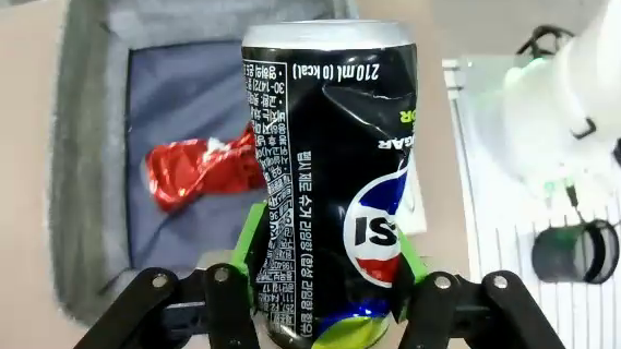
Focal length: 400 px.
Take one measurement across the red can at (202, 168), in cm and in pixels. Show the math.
Real size: about 4.5 cm
Opposite edges: (196, 139), (209, 194)
Size in pixels = sqrt((209 - 196)^2 + (194 - 139)^2) = 57 px
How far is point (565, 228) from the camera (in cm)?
40.3
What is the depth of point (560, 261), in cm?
38.5
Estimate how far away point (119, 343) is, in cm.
8.0
